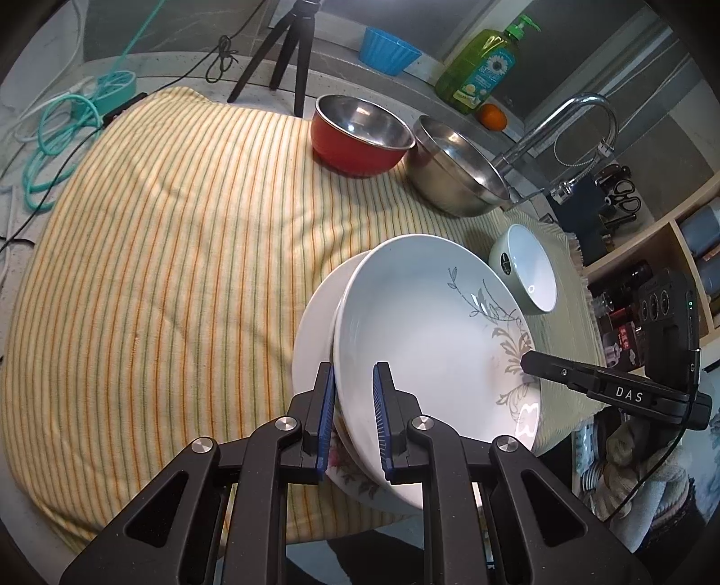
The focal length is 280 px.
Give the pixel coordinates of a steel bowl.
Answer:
[457, 164]

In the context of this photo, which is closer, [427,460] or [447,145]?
[427,460]

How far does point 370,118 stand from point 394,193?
98 mm

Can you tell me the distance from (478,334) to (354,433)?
0.140 meters

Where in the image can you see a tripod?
(288, 49)

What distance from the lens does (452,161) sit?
0.759 feet

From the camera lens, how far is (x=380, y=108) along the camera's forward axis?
265 mm

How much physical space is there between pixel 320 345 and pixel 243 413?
6.5 centimetres

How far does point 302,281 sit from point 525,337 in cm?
18.3

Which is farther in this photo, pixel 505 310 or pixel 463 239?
pixel 463 239

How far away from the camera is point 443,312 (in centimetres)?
20.0

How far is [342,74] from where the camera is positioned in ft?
1.156

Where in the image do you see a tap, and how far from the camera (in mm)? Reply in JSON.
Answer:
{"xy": [556, 114], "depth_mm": 267}

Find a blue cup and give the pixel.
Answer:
[389,43]

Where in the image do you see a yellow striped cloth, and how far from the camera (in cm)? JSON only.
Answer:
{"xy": [157, 251], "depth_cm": 15.7}

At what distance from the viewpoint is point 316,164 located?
0.254 meters

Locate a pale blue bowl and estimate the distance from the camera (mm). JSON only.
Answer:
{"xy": [529, 267], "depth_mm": 300}

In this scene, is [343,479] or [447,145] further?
[447,145]

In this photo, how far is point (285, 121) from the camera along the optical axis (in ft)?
0.880

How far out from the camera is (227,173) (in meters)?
0.204

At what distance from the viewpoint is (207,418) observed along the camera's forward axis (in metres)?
0.136

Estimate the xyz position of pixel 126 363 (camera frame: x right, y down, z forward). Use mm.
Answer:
(-139, 39, 122)

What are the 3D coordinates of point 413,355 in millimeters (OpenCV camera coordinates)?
(38, 37, 175)
